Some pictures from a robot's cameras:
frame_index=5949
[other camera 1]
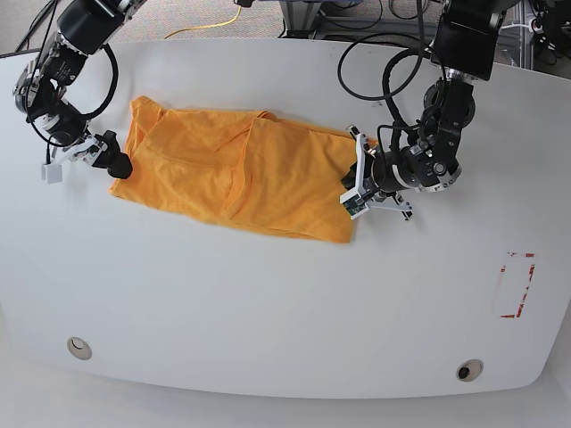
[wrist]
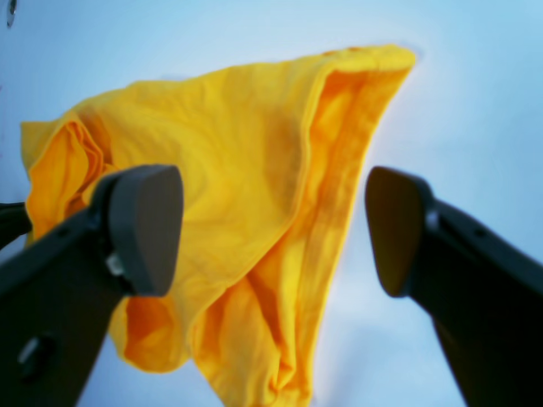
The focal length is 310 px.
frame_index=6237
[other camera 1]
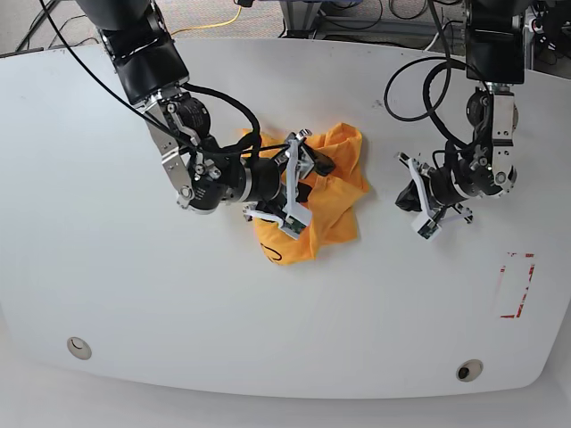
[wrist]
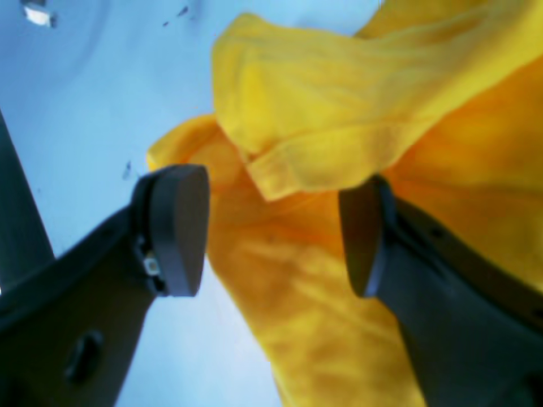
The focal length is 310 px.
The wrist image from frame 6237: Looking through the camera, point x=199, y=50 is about 21.5 centimetres away.
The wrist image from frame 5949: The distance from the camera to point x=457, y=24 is 12.2 centimetres.
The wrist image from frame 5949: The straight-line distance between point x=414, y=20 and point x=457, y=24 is 1.8 centimetres.
